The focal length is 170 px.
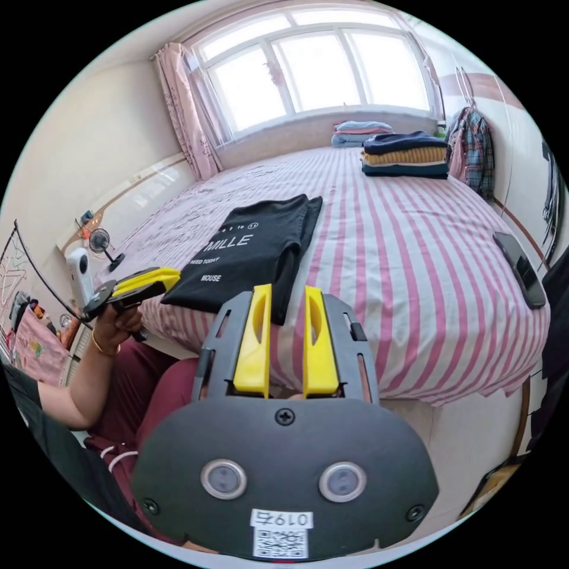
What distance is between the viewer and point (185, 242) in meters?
0.644

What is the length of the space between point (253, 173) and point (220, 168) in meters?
1.491

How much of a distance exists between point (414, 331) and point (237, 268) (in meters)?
0.325

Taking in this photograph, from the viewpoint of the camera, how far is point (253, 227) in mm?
464

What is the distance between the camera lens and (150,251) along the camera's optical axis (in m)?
0.784

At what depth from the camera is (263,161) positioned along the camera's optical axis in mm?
1673

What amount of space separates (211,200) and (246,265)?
41.12 inches

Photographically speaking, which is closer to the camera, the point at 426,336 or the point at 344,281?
the point at 426,336

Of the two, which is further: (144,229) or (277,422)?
(144,229)

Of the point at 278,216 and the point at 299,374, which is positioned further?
the point at 278,216

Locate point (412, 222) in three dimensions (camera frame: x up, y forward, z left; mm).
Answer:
(152, 298, -292)

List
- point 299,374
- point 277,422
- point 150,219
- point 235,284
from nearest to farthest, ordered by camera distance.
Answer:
point 277,422 < point 299,374 < point 235,284 < point 150,219

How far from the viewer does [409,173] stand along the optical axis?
1.591 ft

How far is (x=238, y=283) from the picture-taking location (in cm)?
29.9

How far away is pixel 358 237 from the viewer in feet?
1.066

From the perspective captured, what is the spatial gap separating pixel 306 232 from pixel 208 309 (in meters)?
0.269

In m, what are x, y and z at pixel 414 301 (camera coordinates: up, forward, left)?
(-0.019, 0.201, -0.188)

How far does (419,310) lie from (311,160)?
4.376ft

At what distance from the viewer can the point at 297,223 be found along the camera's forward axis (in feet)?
1.206

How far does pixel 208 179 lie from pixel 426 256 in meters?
2.826

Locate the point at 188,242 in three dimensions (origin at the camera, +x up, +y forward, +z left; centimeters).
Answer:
(20.1, 62.5, 41.9)

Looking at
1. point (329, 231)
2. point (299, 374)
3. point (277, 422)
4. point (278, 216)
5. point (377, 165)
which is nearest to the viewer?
point (277, 422)

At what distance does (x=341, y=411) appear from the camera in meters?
0.045
